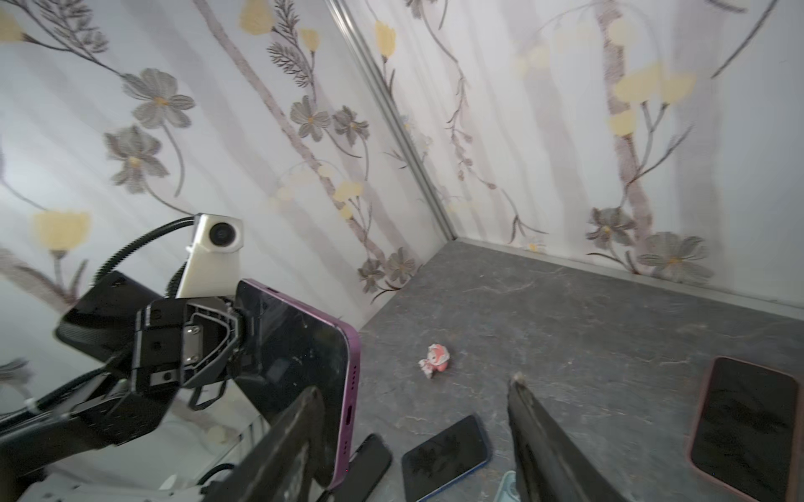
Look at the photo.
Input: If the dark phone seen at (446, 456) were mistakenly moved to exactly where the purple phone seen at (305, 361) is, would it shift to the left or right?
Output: left
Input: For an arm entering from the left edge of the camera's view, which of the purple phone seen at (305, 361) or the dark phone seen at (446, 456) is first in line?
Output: the purple phone
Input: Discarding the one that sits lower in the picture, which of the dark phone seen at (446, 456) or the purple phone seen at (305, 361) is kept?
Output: the purple phone
